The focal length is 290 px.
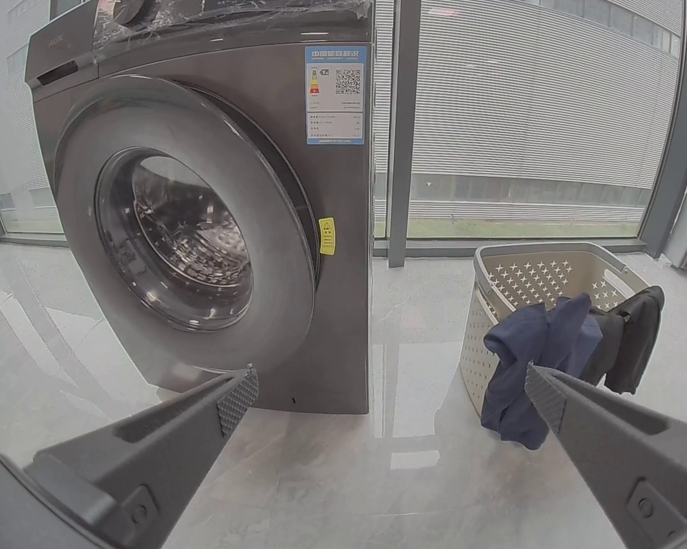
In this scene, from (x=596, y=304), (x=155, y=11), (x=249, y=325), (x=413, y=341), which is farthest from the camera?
(x=413, y=341)

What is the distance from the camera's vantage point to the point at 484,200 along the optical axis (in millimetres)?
1114

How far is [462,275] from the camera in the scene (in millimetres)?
1075

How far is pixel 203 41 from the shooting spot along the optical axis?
0.806 feet

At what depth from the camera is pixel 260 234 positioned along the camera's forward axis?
0.32 meters

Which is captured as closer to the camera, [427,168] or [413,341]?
[413,341]

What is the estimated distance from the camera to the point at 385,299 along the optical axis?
995 mm

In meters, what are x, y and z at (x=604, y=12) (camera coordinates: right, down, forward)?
(1.036, -1.033, 0.555)

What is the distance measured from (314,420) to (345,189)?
54.9 cm

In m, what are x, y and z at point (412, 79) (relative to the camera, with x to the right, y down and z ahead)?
(0.201, -0.598, 0.744)

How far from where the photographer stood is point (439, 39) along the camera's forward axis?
2.512ft

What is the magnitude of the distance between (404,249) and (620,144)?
117.1 centimetres

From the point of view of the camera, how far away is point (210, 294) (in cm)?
52.3

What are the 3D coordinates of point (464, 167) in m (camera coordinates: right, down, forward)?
(0.481, -0.423, 1.039)

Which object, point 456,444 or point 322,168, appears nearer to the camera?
point 322,168

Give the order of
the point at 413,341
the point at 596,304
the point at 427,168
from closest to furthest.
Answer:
1. the point at 596,304
2. the point at 413,341
3. the point at 427,168

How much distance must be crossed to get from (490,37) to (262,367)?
121.2 cm

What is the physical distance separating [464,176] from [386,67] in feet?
1.75

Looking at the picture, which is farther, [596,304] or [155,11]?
[596,304]

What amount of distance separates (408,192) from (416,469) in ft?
2.69

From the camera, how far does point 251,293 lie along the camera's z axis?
0.40 metres

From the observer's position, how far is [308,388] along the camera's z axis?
1.932 ft

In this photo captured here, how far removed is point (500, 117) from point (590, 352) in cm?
93.9
